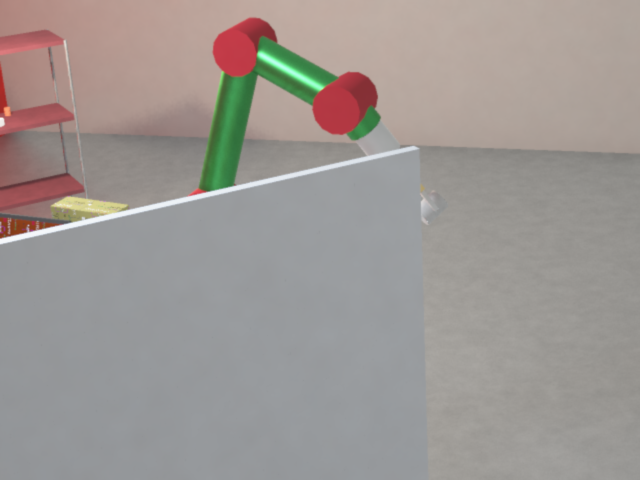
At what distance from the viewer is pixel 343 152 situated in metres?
5.980

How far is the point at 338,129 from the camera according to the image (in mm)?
2519

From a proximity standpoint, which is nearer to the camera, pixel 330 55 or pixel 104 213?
pixel 104 213

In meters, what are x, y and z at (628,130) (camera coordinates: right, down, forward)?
(1.430, -0.508, 5.693)

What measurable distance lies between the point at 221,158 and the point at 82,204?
1.077 ft

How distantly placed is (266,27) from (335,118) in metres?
0.308

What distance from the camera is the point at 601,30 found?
5550mm

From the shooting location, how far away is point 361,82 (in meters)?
2.538

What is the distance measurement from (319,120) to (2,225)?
28.57 inches

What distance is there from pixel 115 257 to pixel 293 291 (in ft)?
1.140

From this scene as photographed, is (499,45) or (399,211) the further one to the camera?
(499,45)

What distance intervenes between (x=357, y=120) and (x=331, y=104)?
0.063 metres

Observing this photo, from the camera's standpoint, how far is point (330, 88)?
249.1 cm

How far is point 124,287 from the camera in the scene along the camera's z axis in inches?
80.41

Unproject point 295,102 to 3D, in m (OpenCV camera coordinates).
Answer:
(-0.122, -0.684, 6.108)

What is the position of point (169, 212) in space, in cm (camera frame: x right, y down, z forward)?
(-24.9, -4.6, 203.6)

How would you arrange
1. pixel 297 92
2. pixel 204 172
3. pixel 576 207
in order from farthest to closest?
pixel 576 207 → pixel 204 172 → pixel 297 92

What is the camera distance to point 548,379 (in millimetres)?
3844

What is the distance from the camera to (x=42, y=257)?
195.8cm

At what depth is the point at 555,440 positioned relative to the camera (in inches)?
138.65

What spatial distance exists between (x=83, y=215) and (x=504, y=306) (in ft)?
6.834

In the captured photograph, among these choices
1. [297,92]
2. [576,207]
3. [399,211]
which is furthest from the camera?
[576,207]
